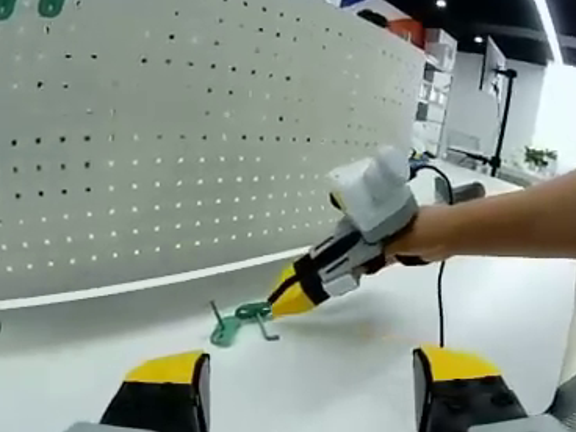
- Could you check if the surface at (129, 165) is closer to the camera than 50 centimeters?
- yep
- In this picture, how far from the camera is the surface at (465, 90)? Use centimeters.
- Close to 476.4 centimeters.
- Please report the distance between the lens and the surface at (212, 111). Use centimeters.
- Looks like 34.2 centimeters.
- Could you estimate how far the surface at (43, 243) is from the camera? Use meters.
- It's roughly 0.271 meters from the lens.
